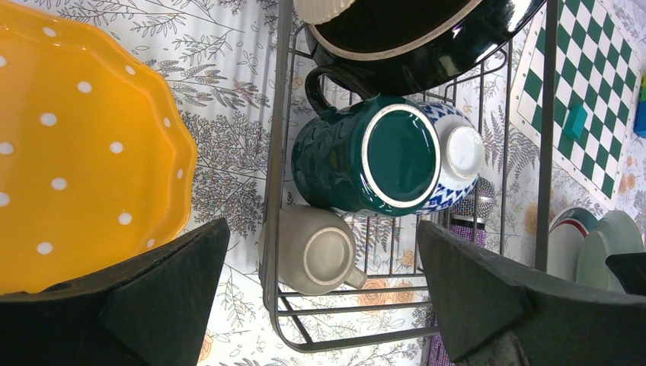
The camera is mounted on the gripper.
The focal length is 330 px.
<question>Position of the teal mug w.r.t. the fingertips, camera axes x forward, y left, z up, in millimeters.</question>
<answer>52, -23, 37</answer>
<question>Using the camera's axis convention (x forward, y left, z up), give the vector in millimeters that goes from the gripper's fingertips to the grey cup.</question>
<answer>73, 3, -26</answer>
